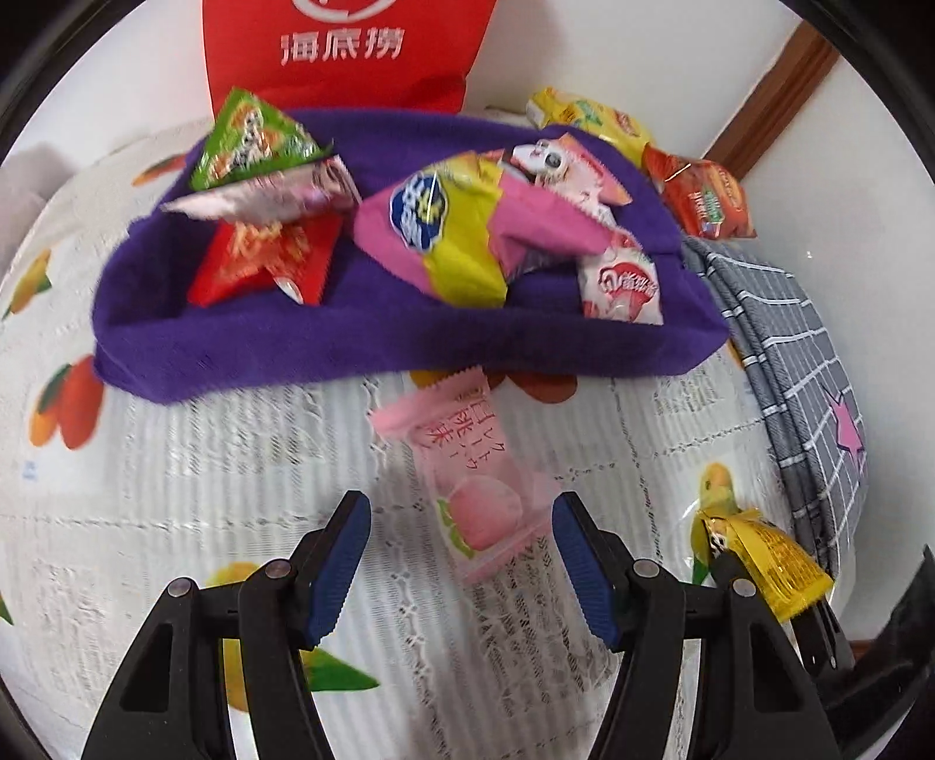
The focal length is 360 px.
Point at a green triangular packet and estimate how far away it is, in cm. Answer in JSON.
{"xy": [252, 140], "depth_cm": 14.4}
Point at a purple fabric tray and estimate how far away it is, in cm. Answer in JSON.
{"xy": [351, 345], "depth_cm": 12.6}
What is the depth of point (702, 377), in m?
0.204
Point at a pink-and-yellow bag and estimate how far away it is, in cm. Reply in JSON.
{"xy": [450, 234], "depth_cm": 13.8}
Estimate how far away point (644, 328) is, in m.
0.152
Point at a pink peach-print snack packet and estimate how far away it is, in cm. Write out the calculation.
Pixel: (467, 467)
Opposite edges: (425, 387), (522, 551)
Apparent span = √((522 - 425)² + (551 - 387)²) = 191 px
Real span ≈ 7.3 cm
Distance from the camera = focal length × real span / apparent span = 360 × 7.3 / 191 = 13.8 cm
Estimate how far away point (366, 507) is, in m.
0.112
